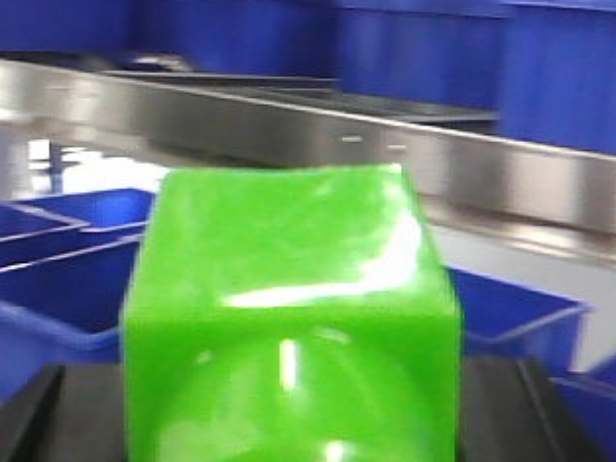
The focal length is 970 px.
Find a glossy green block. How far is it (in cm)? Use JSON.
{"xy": [292, 388], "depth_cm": 8.8}
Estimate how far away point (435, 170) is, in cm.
105.2
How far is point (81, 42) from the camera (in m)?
1.73
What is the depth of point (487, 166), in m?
1.03
